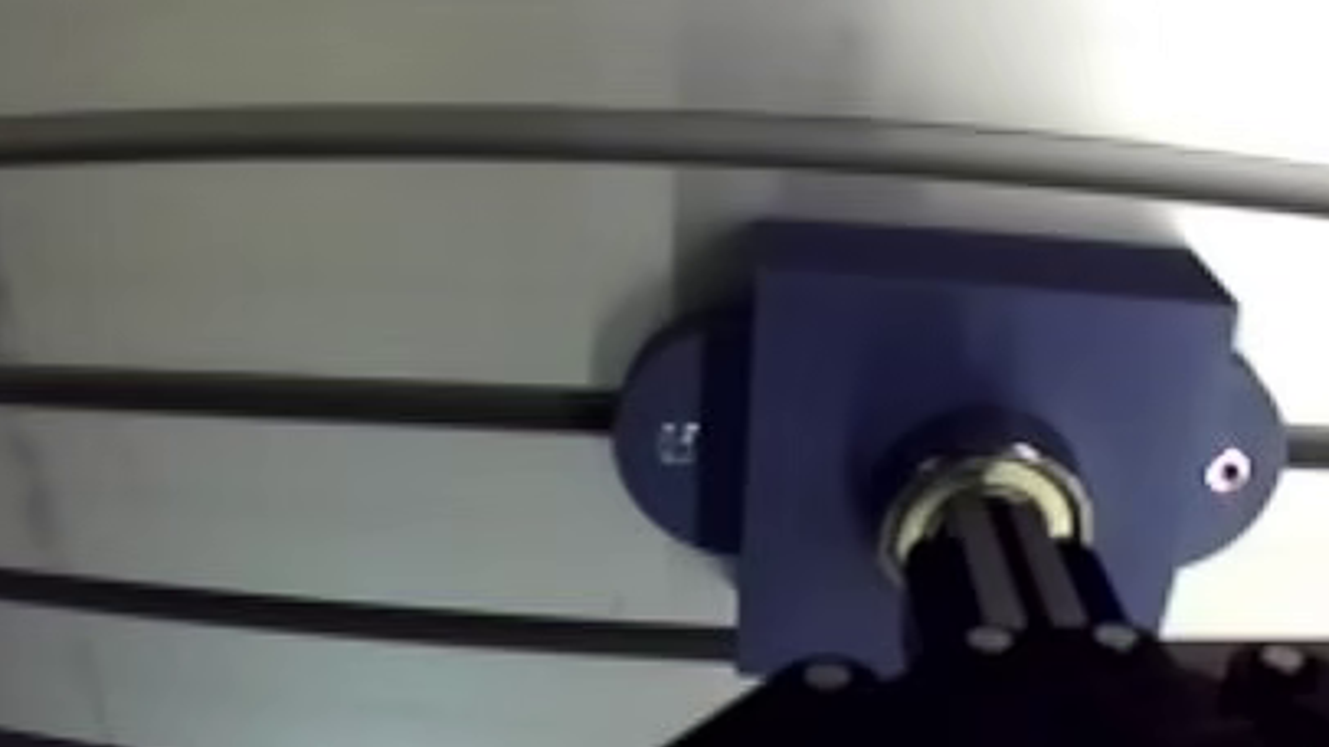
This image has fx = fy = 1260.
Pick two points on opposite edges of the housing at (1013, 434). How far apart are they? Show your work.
Physical span ≈ 11.6 cm
Endpoints: (617, 456), (1280, 420)
Span in the image = √((1280 - 617)² + (456 - 420)²) = 664 px
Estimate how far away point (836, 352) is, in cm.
18.7
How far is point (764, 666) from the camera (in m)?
0.21
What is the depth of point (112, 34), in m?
0.18
